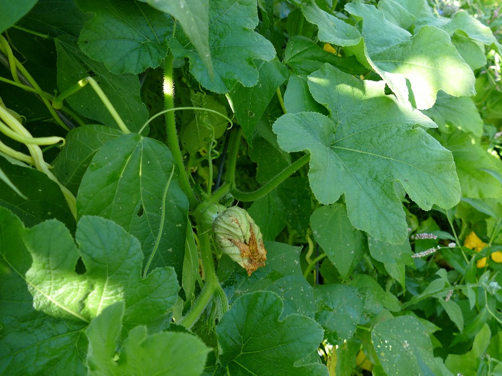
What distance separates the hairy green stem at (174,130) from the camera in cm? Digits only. 70.1
